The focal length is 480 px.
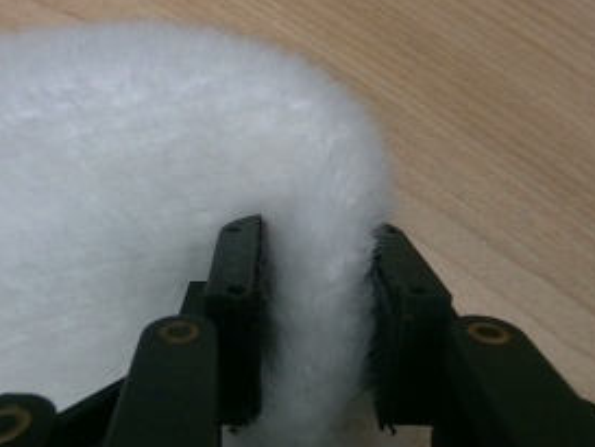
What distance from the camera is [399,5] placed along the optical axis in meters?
0.13

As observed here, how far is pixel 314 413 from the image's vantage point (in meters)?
0.09

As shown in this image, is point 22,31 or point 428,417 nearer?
point 428,417

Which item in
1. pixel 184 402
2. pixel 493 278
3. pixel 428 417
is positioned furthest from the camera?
pixel 493 278

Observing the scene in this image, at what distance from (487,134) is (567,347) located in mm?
55

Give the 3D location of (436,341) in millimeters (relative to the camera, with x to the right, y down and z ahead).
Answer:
(21, 18, 74)

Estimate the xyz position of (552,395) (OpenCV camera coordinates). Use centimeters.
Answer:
(3.0, 2.0, 5.7)

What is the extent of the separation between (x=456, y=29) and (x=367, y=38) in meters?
0.02

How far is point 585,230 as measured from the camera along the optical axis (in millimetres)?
119

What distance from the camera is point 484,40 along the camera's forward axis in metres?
0.13

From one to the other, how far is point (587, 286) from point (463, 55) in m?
0.07

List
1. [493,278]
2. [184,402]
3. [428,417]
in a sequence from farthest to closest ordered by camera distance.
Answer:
1. [493,278]
2. [428,417]
3. [184,402]

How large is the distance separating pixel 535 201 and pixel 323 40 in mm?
68

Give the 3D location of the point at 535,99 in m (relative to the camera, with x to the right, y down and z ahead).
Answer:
(0.061, -0.032, 0.125)

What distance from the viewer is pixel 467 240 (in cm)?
11.9

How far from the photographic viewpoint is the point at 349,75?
127 millimetres

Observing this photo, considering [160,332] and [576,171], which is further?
[576,171]

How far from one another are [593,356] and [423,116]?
0.07 meters

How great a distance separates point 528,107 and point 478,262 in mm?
43

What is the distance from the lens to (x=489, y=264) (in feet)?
0.39

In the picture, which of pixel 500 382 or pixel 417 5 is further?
pixel 417 5

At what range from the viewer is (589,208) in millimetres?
120

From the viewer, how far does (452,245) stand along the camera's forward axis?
11.8cm
